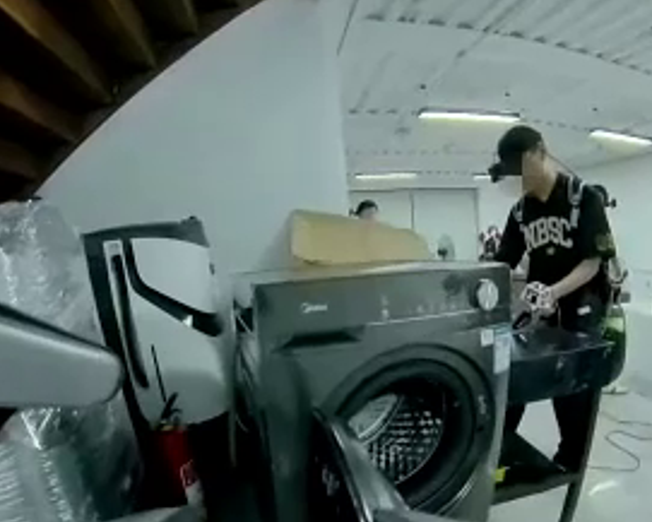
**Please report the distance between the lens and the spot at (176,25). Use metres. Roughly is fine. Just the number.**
1.6

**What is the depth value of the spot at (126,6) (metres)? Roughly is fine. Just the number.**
1.2

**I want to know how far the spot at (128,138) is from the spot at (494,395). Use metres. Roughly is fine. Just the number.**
1.9

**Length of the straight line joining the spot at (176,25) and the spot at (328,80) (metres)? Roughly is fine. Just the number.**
0.8

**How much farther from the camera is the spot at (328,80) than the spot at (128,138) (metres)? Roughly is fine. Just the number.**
0.3

